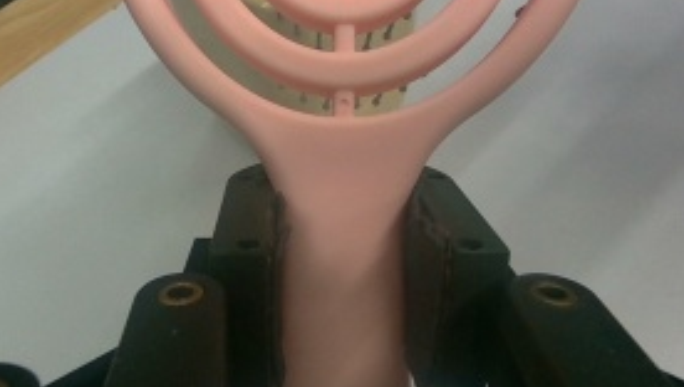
[request] Of the spot at (x=558, y=254) and the spot at (x=506, y=102), is the latter farther from the camera? Format: JSON
[reply] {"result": true}
[request] What's the depth of the spot at (x=491, y=274) in this frame? Answer in mm. Format: JSON
[reply] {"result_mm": 70}
[request] In this picture, how far from the camera is the spot at (x=563, y=246)? Answer in mm. Format: JSON
[reply] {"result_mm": 245}
[request] Estimate the camera's range to the spot at (x=635, y=120). Answer in mm. Format: JSON
[reply] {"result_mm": 277}
